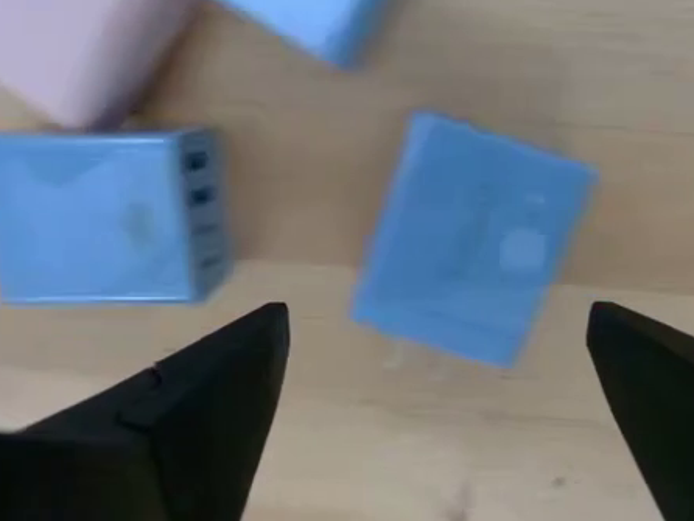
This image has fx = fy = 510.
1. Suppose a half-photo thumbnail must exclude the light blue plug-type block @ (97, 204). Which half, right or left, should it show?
right
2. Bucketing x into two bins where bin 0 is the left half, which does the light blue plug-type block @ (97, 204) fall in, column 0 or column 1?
column 0
